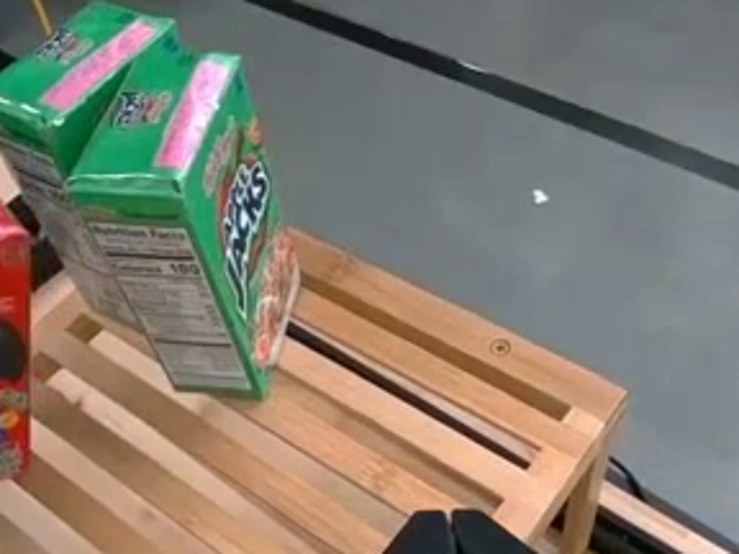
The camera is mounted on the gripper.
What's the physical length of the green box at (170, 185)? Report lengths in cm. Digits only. 13.3
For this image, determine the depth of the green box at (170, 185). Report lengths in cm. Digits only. 26.4
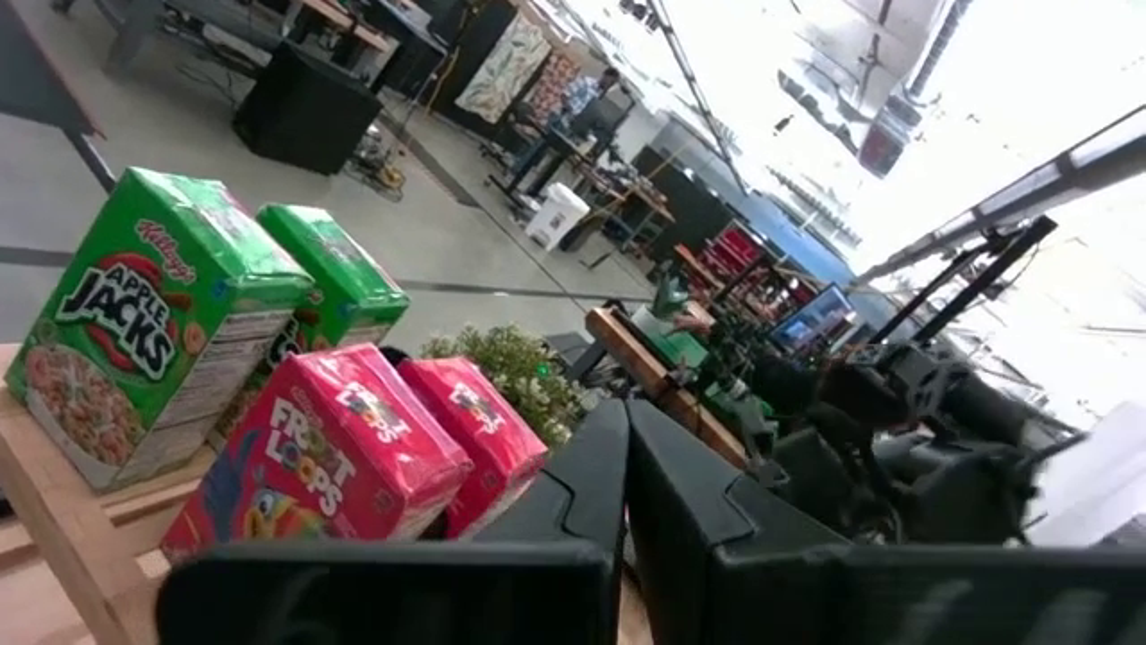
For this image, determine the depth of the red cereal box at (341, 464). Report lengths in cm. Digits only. 20.5
